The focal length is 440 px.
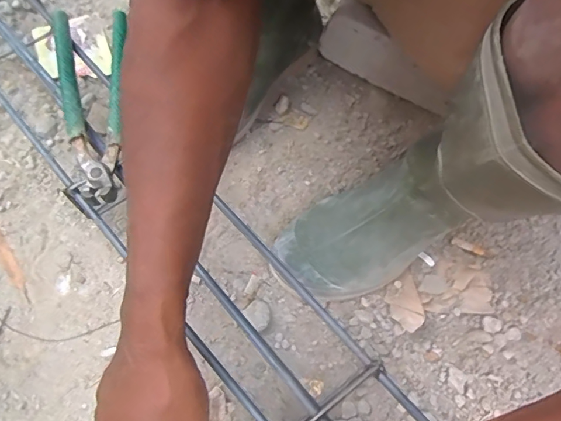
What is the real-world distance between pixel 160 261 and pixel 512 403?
38.4cm

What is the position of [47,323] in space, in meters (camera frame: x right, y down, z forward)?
(-0.247, 0.119, 0.460)

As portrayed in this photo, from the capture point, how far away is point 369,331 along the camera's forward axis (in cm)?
46.1

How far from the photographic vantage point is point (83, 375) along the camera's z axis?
0.444 metres

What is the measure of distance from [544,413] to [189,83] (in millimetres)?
287

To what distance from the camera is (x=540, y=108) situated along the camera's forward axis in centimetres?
19.3

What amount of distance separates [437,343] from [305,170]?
24.4cm

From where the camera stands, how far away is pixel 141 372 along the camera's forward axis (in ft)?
0.913

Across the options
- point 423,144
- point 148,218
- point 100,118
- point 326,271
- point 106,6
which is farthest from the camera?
point 106,6

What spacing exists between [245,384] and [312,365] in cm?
7.1

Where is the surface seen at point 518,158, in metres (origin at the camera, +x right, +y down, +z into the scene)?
(0.112, -0.024, 0.211)

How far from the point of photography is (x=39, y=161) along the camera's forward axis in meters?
0.531

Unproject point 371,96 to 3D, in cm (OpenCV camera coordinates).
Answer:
(11.8, -14.7, 57.4)

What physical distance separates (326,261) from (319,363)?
0.106 m

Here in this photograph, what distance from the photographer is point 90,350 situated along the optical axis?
0.453 meters

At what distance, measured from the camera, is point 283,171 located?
54.0 cm

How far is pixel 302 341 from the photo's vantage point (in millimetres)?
463

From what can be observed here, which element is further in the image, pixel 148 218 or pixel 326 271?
pixel 326 271

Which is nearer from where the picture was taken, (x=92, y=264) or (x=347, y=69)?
(x=92, y=264)

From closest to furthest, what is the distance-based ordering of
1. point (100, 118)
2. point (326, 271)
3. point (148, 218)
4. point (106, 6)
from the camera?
point (148, 218) < point (326, 271) < point (100, 118) < point (106, 6)

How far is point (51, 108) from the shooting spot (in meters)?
0.561

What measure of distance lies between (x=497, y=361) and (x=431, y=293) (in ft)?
0.303

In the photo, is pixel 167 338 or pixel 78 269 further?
pixel 78 269
